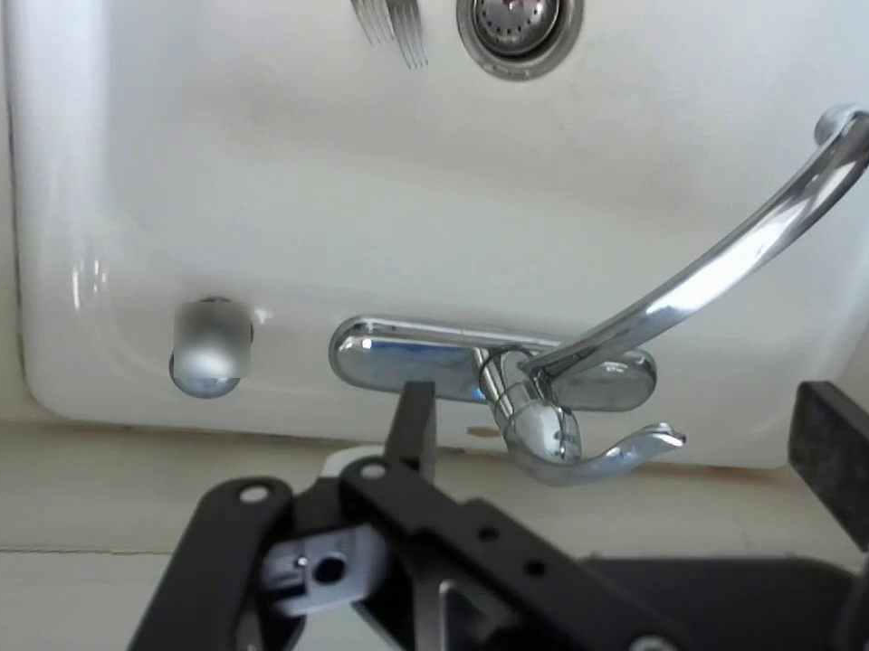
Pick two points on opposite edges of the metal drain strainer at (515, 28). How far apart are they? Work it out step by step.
Actual size ≈ 7.0 cm
Edges: (475, 28), (553, 28)
Size in pixels = 553 - 475 = 78 px
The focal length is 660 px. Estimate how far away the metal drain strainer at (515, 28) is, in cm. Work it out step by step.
Depth = focal length · actual size / size in pixels = 660 · 7.0 / 78 = 59.2 cm
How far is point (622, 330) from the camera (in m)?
0.39
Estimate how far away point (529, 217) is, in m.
0.65
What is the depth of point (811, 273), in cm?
53.1
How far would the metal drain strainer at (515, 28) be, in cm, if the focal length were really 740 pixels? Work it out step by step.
Depth = focal length · actual size / size in pixels = 740 · 7.0 / 78 = 66.4 cm
